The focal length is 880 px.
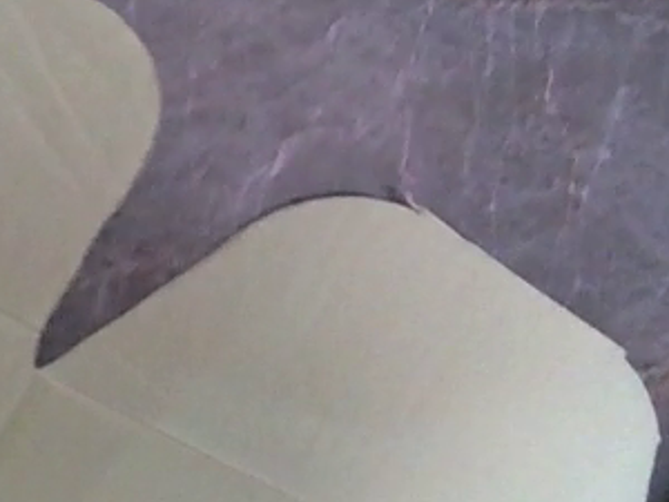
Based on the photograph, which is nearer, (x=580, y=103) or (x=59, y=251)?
(x=59, y=251)

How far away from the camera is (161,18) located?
0.290 feet

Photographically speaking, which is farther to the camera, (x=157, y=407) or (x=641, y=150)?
(x=641, y=150)

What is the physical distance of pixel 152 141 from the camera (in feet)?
0.299

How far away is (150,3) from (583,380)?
0.082 m

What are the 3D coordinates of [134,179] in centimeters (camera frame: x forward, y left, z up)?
(9.1, 2.1, 0.8)

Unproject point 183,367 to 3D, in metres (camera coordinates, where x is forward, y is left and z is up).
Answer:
(0.099, 0.017, -0.013)

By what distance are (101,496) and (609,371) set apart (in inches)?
2.99

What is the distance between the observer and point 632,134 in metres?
0.125

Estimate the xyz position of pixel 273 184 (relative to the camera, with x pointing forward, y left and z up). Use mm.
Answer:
(100, 7, 8)

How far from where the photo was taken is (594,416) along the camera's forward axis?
0.444ft

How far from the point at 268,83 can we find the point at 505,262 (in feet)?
0.138

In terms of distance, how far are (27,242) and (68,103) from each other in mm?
15

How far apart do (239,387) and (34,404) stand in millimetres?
25

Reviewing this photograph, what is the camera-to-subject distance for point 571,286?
4.99 inches

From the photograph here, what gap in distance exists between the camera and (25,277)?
3.45 inches

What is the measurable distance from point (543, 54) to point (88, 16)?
0.189ft

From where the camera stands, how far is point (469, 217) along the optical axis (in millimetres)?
115

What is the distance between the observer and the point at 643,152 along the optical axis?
127 millimetres

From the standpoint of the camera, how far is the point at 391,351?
0.375 feet

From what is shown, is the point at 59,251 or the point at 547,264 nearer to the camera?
the point at 59,251
